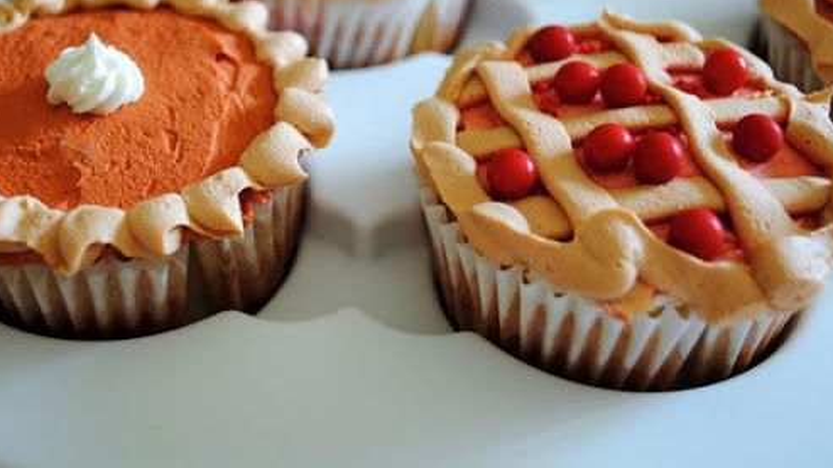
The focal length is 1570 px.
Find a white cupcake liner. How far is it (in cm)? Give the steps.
Location: (585, 323)
Opposite edges: (436, 276), (747, 367)
Apparent span = √((747 - 436)² + (367 - 276)²) = 324 px
Real span ≈ 5.1 cm
Distance from the camera = focal length · real span / apparent span = 1570 · 5.1 / 324 = 24.7 cm
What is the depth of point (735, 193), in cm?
24.2
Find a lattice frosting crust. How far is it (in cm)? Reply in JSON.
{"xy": [620, 218], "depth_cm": 23.6}
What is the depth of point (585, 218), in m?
0.238
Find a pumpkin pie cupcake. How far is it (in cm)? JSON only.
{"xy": [108, 151], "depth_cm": 25.5}
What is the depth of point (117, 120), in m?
0.259
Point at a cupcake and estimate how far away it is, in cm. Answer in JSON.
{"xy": [634, 201], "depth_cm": 24.3}
